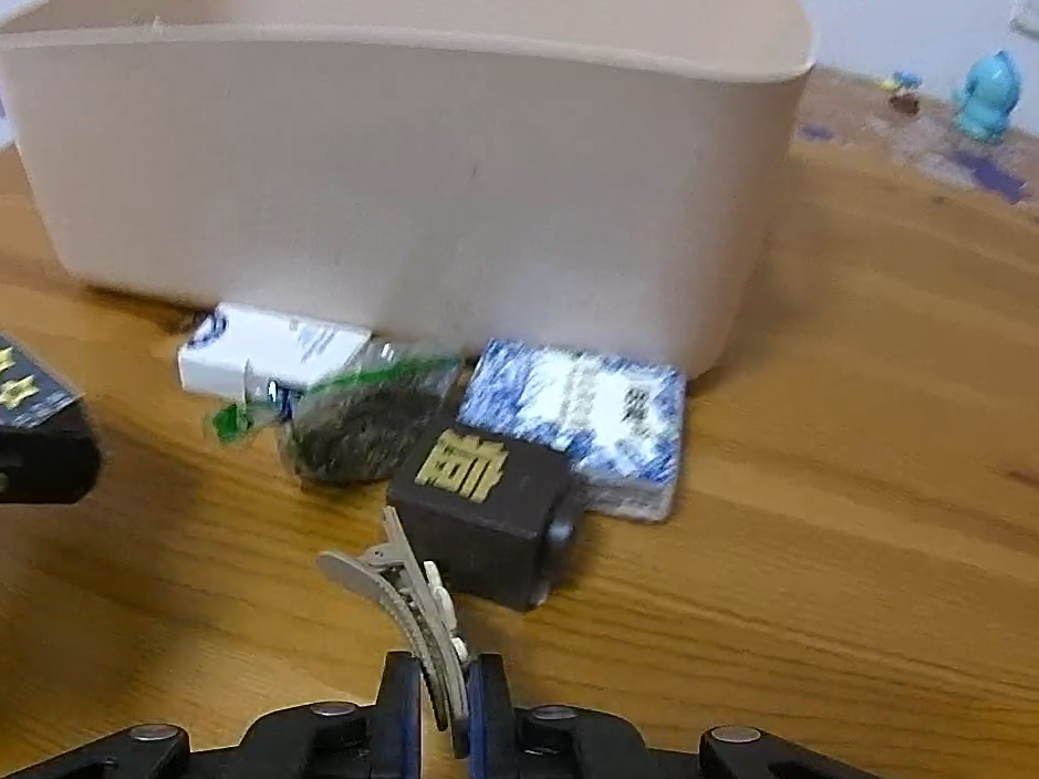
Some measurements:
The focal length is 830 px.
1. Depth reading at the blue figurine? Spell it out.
forty-four centimetres
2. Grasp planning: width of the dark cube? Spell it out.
five centimetres
